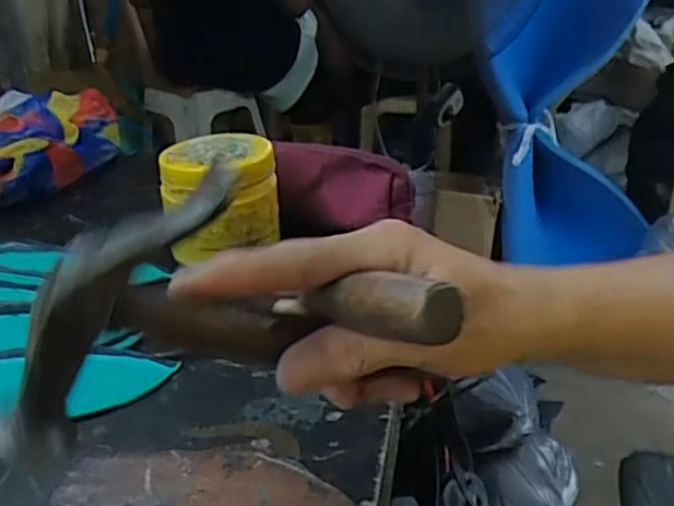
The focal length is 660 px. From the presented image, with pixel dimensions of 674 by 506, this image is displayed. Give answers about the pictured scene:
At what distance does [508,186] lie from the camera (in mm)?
1708

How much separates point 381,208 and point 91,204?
32.2 centimetres

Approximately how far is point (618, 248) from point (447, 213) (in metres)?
0.521

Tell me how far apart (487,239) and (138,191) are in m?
1.136

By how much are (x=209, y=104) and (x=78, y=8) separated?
116.4 centimetres

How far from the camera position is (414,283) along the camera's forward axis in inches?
8.93

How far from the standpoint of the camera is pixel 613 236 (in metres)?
1.798

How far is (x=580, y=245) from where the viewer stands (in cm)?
178.5

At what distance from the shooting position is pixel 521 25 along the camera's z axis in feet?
4.272

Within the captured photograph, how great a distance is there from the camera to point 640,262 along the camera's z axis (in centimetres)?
33.0

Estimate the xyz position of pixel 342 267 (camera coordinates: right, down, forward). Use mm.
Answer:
(2, 5, 250)

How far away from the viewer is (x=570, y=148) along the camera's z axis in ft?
5.805

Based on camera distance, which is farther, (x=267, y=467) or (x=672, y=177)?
(x=672, y=177)

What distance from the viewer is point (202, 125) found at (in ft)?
6.263

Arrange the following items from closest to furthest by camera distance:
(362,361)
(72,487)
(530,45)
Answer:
1. (362,361)
2. (72,487)
3. (530,45)

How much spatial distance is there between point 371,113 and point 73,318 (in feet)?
5.889

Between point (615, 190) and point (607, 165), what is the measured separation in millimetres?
71

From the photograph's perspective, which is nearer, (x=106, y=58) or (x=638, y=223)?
(x=638, y=223)

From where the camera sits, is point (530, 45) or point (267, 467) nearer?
point (267, 467)

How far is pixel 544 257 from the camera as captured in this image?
177.9 cm

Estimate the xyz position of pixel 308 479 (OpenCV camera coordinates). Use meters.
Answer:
(-0.015, 0.119, 0.347)

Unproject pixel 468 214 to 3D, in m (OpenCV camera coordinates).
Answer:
(0.334, -0.098, 1.675)

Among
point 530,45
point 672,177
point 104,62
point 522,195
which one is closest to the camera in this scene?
point 530,45
